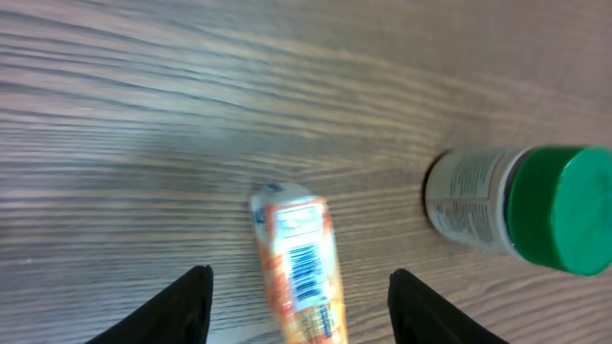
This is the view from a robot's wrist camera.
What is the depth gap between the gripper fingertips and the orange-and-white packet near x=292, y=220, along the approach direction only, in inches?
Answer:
Approx. 1.4 in.
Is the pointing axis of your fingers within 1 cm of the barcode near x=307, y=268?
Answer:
No.
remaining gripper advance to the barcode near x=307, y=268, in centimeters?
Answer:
About 2.9 cm.
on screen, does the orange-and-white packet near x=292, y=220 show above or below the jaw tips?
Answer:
Above.
